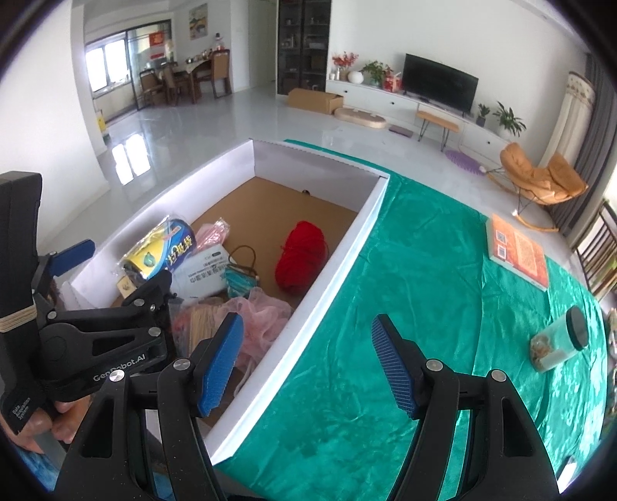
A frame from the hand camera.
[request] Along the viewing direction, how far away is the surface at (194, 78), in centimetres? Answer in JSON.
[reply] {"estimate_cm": 284.4}
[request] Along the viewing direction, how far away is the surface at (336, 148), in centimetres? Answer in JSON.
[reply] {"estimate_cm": 187.6}
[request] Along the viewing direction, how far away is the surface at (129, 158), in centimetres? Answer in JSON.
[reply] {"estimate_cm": 199.3}
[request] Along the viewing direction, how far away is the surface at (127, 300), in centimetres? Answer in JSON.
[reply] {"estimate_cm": 11.7}
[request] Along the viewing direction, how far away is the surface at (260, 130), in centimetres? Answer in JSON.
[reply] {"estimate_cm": 215.1}
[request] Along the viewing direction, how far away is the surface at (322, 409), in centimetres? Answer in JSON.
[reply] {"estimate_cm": 24.9}
